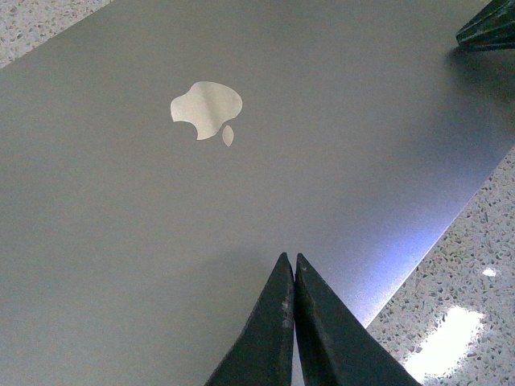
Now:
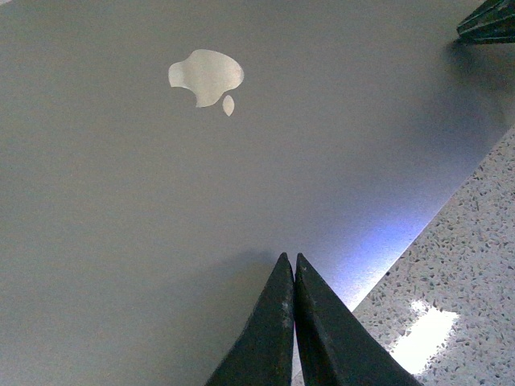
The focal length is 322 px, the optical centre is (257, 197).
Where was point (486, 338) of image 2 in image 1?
[499, 352]
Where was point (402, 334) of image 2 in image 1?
[412, 350]
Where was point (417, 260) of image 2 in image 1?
[424, 275]
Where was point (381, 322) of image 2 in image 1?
[389, 338]
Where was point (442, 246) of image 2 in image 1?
[450, 260]
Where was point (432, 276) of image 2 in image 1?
[441, 291]
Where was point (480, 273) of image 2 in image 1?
[491, 286]
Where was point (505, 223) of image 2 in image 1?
out of view
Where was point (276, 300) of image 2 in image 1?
on the gripper
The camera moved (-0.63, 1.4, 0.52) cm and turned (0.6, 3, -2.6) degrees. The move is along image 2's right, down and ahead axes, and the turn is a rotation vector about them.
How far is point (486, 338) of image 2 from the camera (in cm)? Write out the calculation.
Match in image 1: (499, 352)
Lens distortion: small
Corrected for the turn = (499, 352) rotated by (-0.6, -3, 2.6) degrees = (468, 361)
Disparity in y = 361 − 338 = 23 px
Pixels from centre = 361 − 197 = 164 px
Depth = (focal length × move down − pixels from centre × move ahead) / disparity = (322 × 1.4 − 164 × 0.52) / 23 = (450.8 − 85.28) / 23 = 365.52 / 23 = 15.9 cm
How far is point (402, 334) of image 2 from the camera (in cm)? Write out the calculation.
Match in image 1: (412, 350)
Lens distortion: small
Corrected for the turn = (412, 350) rotated by (-0.6, -3, 2.6) degrees = (385, 357)
Disparity in y = 357 − 334 = 23 px
Pixels from centre = 357 − 197 = 160 px
Depth = (focal length × move down − pixels from centre × move ahead) / disparity = (322 × 1.4 − 160 × 0.52) / 23 = (450.8 − 83.2) / 23 = 367.6 / 23 = 16.0 cm
